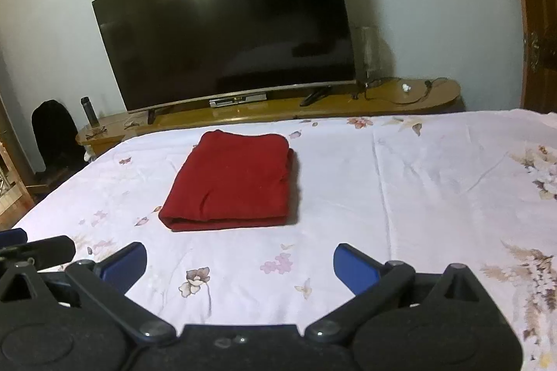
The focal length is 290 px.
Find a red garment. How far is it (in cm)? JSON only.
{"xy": [233, 182], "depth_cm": 48.8}
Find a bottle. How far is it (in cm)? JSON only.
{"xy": [88, 110], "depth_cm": 169.9}
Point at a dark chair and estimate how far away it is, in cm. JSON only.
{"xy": [53, 136], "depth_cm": 204.5}
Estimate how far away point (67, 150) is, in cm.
212.0
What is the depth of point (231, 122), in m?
1.16
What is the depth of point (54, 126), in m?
2.02
